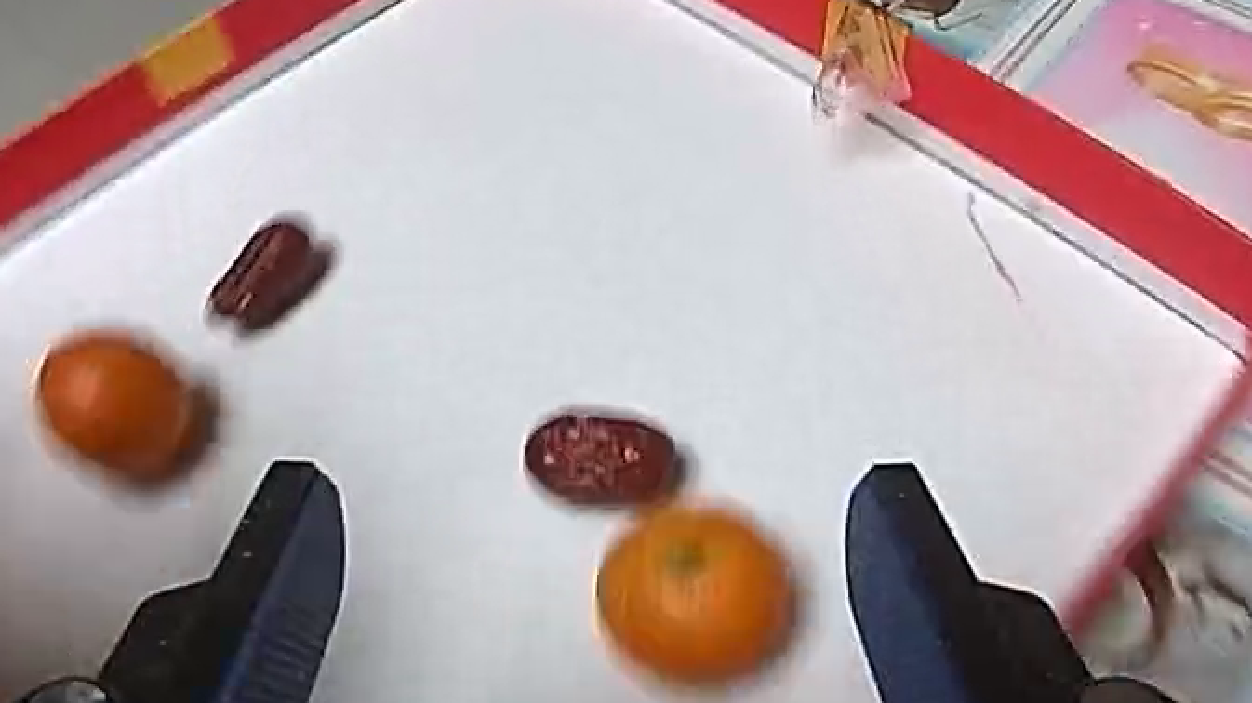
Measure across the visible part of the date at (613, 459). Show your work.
Physical span: about 3.0 cm
Edges: (523, 455), (679, 462)
Span in the image = sqrt((679 - 523)^2 + (462 - 455)^2) = 156 px
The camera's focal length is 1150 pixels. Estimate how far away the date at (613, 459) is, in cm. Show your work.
Depth = focal length * physical span / span in the image = 1150 * 3.0 / 156 = 22.1 cm
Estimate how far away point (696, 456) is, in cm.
21.8
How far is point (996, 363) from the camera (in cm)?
22.4
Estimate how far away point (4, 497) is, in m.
0.230
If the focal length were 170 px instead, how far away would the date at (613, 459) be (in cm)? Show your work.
Depth = focal length * physical span / span in the image = 170 * 3.0 / 156 = 3.3 cm
